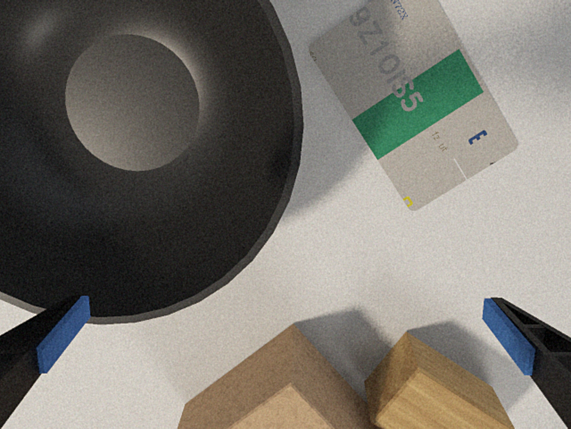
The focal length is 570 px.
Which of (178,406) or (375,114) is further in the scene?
(178,406)

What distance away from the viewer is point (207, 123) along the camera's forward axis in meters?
0.242

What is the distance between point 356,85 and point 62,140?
5.02 inches

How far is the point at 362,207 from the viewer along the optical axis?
25.6cm

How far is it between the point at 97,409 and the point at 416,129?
20.9 cm

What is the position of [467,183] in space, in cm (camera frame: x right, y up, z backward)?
(8.1, 1.4, -25.1)

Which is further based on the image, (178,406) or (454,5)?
(178,406)

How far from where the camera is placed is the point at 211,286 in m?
0.201

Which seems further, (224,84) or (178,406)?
(178,406)

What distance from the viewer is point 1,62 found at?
22.6 cm

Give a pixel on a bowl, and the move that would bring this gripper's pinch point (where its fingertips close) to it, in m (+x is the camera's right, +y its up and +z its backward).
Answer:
(102, 147), offset (-0.080, 0.053, -0.097)

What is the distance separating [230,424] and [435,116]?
154mm

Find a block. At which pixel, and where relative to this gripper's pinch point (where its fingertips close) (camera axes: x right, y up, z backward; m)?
(429, 392), offset (0.061, -0.052, -0.094)

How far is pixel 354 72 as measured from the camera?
9.36 inches

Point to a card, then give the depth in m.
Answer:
[414,96], 0.240 m

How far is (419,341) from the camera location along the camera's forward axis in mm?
271

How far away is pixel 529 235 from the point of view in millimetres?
257

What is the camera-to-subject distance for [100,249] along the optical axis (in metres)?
0.237

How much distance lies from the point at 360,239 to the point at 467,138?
0.210ft

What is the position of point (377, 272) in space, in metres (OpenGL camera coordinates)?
(0.043, -0.027, -0.264)
